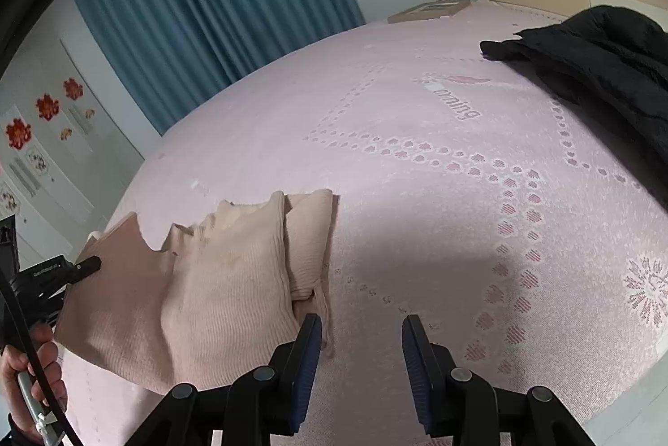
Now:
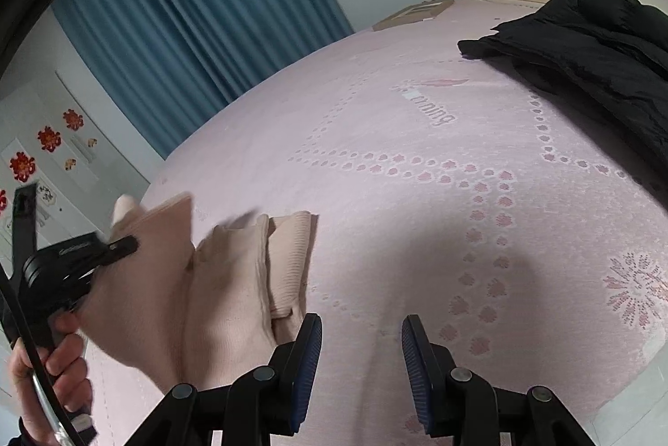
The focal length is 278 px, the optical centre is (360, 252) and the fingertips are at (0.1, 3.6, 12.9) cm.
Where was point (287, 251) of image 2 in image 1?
[308, 229]
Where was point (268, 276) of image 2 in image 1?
[287, 254]
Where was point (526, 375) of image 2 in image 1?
[556, 365]
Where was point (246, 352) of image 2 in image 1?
[263, 335]
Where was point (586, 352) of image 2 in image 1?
[609, 345]
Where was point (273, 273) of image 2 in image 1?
[292, 252]
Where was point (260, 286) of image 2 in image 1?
[279, 265]
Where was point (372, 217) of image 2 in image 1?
[397, 202]
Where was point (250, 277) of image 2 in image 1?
[265, 255]
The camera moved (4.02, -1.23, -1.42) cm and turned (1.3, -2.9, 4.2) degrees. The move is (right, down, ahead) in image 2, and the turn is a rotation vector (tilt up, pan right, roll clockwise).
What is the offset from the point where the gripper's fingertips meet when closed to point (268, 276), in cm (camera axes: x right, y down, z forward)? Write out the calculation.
Match in image 1: (287, 254)
Lens distortion: small
With the camera's turn undone = (287, 254) rotated by (-1.3, 2.9, -4.2) degrees = (302, 265)
Parallax in x = 302 - 268 = 34 px
Pixels from centre = 302 - 360 = -58 px
Depth = (focal length * move right - pixels from centre * move ahead) / parallax = (278 * 4.02 - (-58) * (-1.42)) / 34 = (1117.56 - 82.36) / 34 = 1035.2 / 34 = 30.4 cm
Right of the camera: about -10.5 cm
Down from the camera: about 2.7 cm
Offset = (right, down, depth) - fingertips = (-10.5, 2.7, 30.4) - (0.1, 3.6, 12.9) = (-10.6, -0.9, 17.5) cm
Would closing now pinch that exact spot? no
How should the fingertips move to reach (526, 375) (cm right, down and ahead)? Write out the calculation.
Match in image 1: (556, 365)
Lens distortion: too large to triangulate
Depth by eye: about 15.5 cm
Right of the camera: about 11.6 cm
Down from the camera: about 8.6 cm
Offset = (right, down, depth) - fingertips = (11.6, 8.6, 15.5) - (0.1, 3.6, 12.9) = (11.5, 5.0, 2.6) cm
Would closing now pinch that exact spot? no
